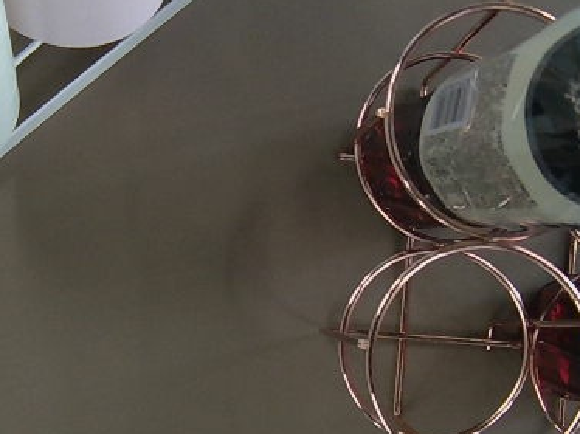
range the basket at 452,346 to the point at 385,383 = 1.6 inches.
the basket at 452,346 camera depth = 14.7 inches.
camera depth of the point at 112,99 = 14.4 inches.
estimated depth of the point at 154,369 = 14.0 inches.
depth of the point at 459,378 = 14.6 inches.
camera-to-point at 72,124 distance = 14.3 inches.
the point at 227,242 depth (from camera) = 14.4 inches.
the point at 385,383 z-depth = 14.5 inches.
